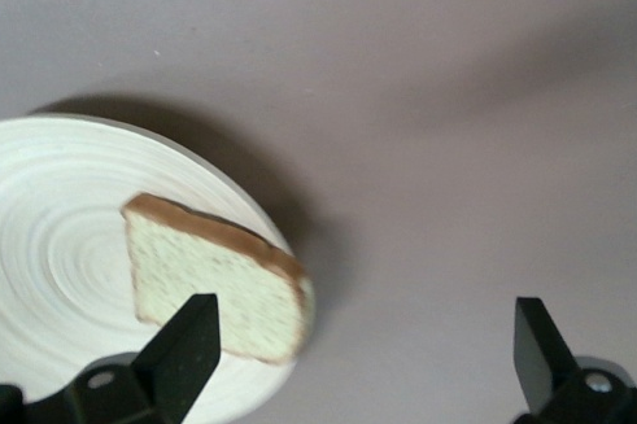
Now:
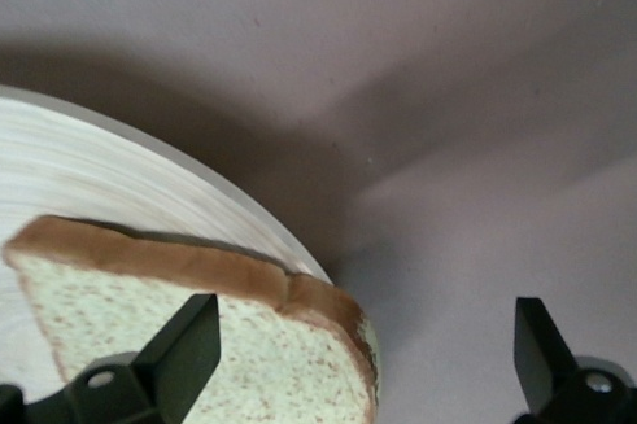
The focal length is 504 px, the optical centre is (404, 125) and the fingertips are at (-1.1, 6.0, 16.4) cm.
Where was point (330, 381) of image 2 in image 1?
[281, 308]
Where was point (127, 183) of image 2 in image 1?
[192, 184]
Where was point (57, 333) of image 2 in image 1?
[138, 259]
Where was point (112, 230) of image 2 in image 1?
[179, 207]
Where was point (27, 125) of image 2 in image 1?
[150, 149]
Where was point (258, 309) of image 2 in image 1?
[249, 261]
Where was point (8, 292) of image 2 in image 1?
[116, 231]
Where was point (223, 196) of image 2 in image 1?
[242, 200]
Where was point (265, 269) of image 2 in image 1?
[256, 241]
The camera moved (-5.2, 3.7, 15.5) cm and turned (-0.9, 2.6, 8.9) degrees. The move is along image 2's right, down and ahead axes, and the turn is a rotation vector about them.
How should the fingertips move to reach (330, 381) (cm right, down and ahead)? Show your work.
In image 1: (281, 308)
Lens distortion: small
Corrected for the turn = (281, 308) rotated by (0.9, -2.6, -8.9) degrees = (287, 320)
Disparity in y = 320 - 381 = -61 px
Pixels from centre = 320 - 125 = 195 px
Depth = (focal length * move down - pixels from centre * move ahead) / disparity = (504 * 3.7 - 195 * 15.5) / (-61) = (1864.8 - 3022.5) / (-61) = -1157.7 / (-61) = 19.0 cm
Right of the camera = (x - centre x) * depth / focal length = (330 - 404) * 19.0 / 504 = -2.8 cm
Down from the camera = (y - centre y) * depth / focal length = (381 - 125) * 19.0 / 504 = 9.7 cm
From the fingertips = (right, down, depth) - fingertips = (-2.8, 9.7, 19.0) - (-1.1, 6.0, 16.4) = (-1.7, 3.7, 2.6) cm
Would closing now pinch that exact spot? no
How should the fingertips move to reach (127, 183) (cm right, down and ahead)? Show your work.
In image 1: (192, 184)
Lens distortion: small
Corrected for the turn = (192, 184) rotated by (0.9, -2.6, -8.9) degrees = (177, 212)
Disparity in x = 177 - 127 = 50 px
Pixels from centre = 177 - 404 = -227 px
Depth = (focal length * move right - pixels from centre * move ahead) / disparity = (504 * (-5.2) - (-227) * 15.5) / 50 = (-2620.8 - (-3518.5)) / 50 = 897.7 / 50 = 18.0 cm
Right of the camera = (x - centre x) * depth / focal length = (127 - 404) * 18.0 / 504 = -9.9 cm
Down from the camera = (y - centre y) * depth / focal length = (183 - 125) * 18.0 / 504 = 2.1 cm
From the fingertips = (right, down, depth) - fingertips = (-9.9, 2.1, 18.0) - (-1.1, 6.0, 16.4) = (-8.8, -3.9, 1.6) cm
Would closing now pinch that exact spot? no
